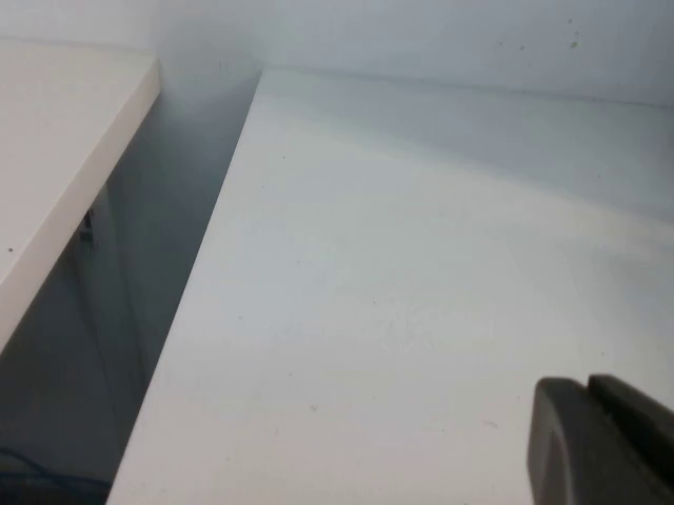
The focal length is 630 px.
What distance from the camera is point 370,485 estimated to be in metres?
0.27

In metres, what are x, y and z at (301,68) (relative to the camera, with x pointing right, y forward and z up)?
(-0.028, 0.572, 0.173)

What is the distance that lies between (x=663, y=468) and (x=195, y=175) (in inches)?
23.81

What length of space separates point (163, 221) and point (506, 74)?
378 mm

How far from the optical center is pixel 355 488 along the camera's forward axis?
0.27 meters

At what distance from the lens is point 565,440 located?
9.0 cm

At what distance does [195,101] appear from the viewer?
0.60 metres

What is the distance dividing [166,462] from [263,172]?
0.757 ft

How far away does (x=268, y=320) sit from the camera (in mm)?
335

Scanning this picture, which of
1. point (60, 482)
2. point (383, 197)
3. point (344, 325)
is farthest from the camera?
point (60, 482)

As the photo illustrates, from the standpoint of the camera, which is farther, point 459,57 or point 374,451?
point 459,57

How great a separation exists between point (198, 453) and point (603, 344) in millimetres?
219

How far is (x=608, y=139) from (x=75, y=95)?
42.9 cm

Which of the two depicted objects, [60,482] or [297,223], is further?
[60,482]

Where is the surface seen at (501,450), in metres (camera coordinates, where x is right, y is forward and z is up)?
(0.076, 0.287, -0.085)

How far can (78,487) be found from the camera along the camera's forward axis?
38.36 inches

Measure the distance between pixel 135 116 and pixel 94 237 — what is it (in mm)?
182

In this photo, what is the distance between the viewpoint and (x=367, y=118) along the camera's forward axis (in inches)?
20.39

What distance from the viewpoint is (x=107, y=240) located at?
0.67 meters

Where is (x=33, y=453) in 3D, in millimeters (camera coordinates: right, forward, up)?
(-429, 918, -277)

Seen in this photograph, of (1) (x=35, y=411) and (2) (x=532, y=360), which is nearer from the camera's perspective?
(2) (x=532, y=360)

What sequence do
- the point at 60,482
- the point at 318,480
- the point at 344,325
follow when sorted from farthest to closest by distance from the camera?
the point at 60,482 → the point at 344,325 → the point at 318,480

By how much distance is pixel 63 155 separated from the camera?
0.43 meters
